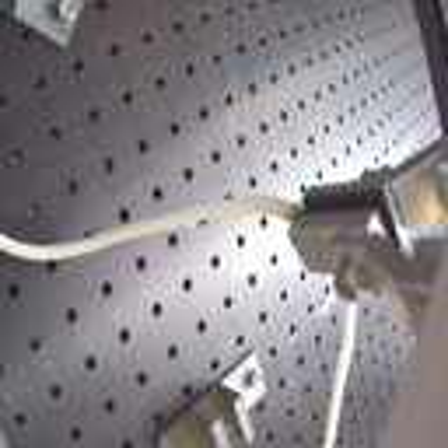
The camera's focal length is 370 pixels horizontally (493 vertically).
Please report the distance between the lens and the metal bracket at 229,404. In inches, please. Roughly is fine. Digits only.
9
